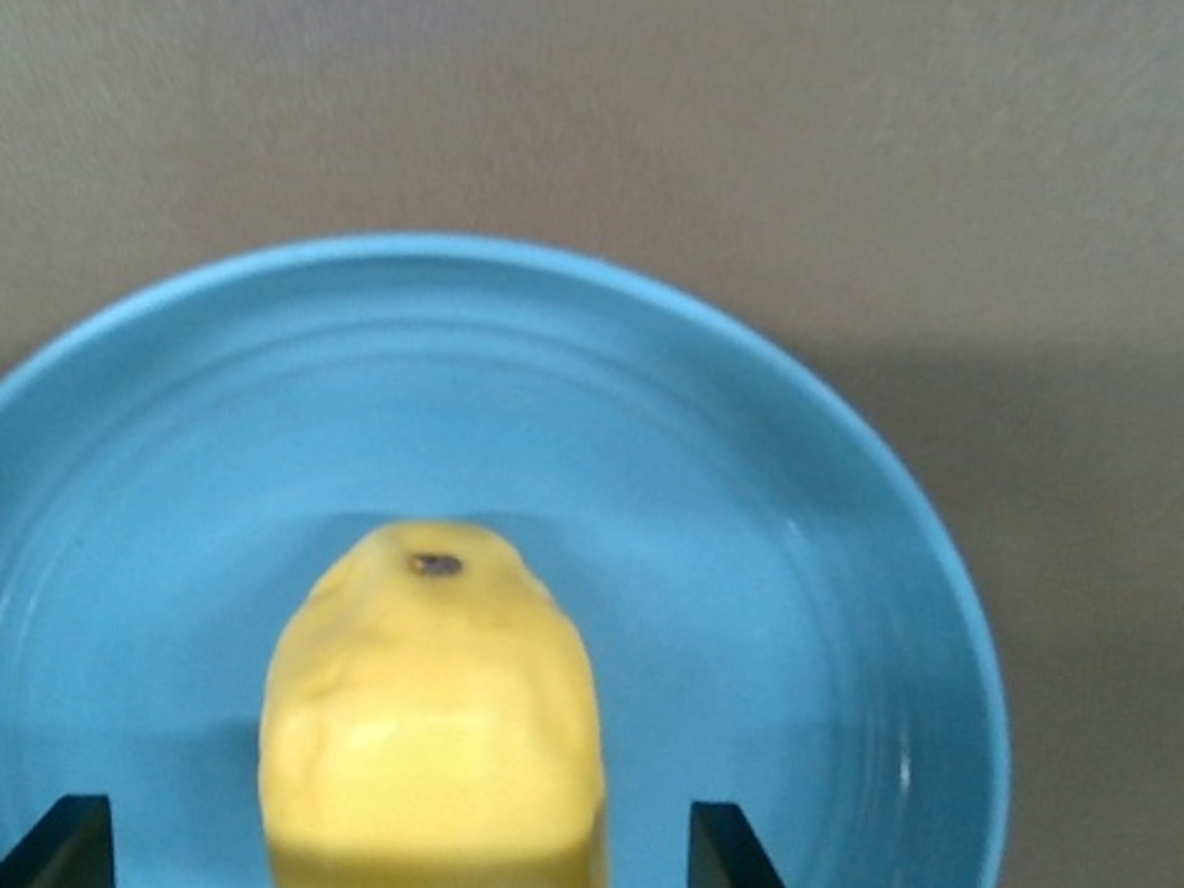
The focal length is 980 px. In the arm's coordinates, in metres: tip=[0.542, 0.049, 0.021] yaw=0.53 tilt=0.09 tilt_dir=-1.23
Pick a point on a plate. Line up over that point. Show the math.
Plate: pixel (89, 575)
Where the gripper would land: (410, 823)
Offset right in the picture ≈ -0.058 m
Offset up in the picture ≈ 0.038 m
Picture right, in the arm's axes = (cos(yaw), sin(yaw)) = (cos(0.53), sin(0.53)) = (0.863, 0.506)
Picture up, in the arm's axes = (-sin(yaw), cos(yaw)) = (-0.506, 0.863)
Move = offset right · picture right + offset up · picture up = -0.058 · (0.863, 0.506) + 0.038 · (-0.506, 0.863) = (-0.069, 0.003) m
New position = tip + move = (0.542, 0.049) + (-0.069, 0.003) = (0.473, 0.052) m
Length of the move = √((-0.069)² + 0.003²) = 0.069 m
Lined up already (within 0.02 m)? 0.069 ≥ 0.02, so no
